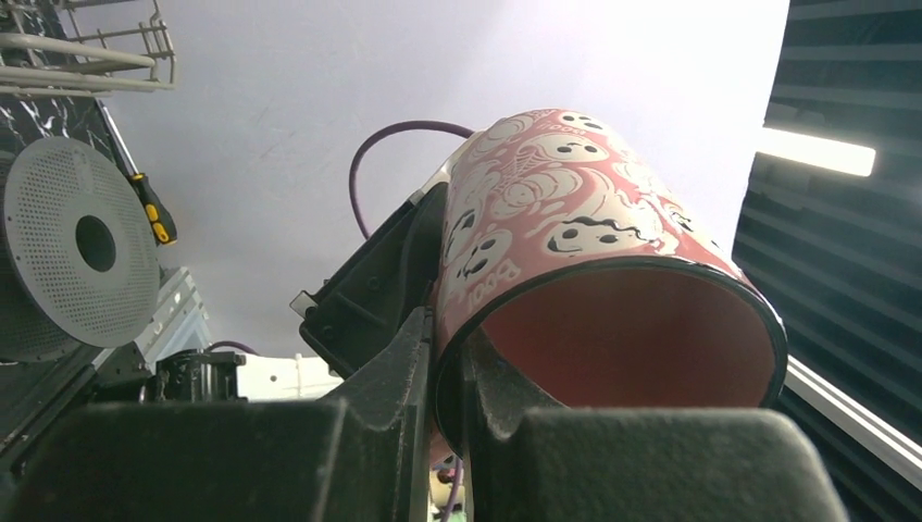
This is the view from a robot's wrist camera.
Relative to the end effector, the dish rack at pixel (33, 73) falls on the left.
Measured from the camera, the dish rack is 10.9 inches away.
